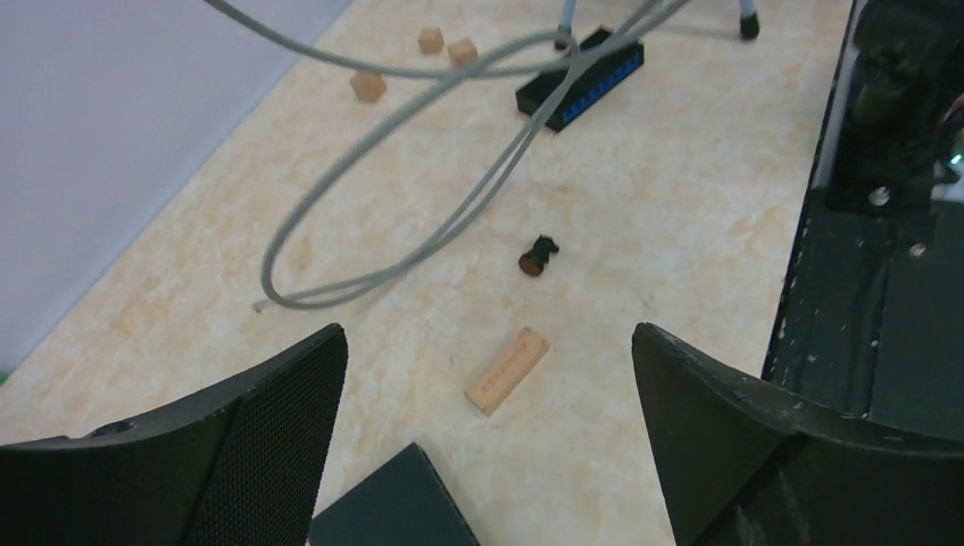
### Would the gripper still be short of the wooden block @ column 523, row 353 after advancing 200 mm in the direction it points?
No.

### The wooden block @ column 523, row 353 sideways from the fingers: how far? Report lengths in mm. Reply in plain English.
I need to move sideways to line up with the wooden block @ column 523, row 353, and the move is 27 mm to the right.

